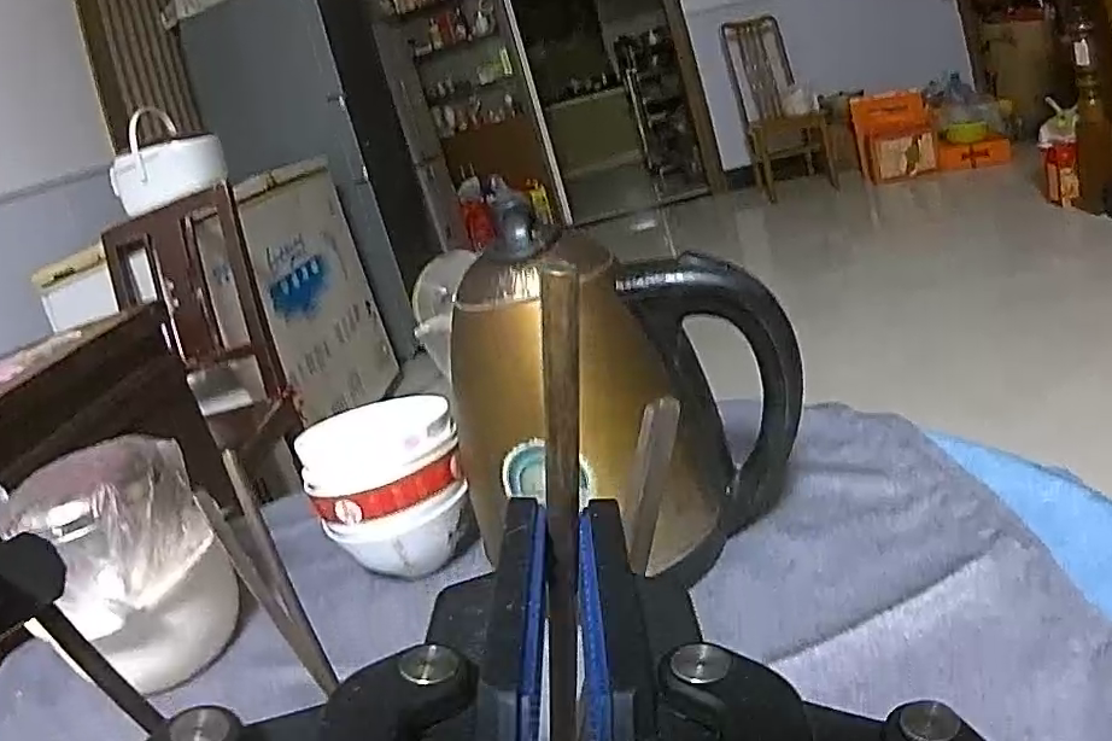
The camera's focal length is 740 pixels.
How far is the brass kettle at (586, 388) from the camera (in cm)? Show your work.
Real size ≈ 20.1 cm
Opposite edges: (451, 371), (800, 417)
Size in the image = √((800 − 451)² + (417 − 371)²) = 352 px
Distance = focal length × real size ÷ size in the image = 740 × 20.1 ÷ 352 = 42.3 cm
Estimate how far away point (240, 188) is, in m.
1.864
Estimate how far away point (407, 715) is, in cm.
7.1
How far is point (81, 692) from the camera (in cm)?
43.0
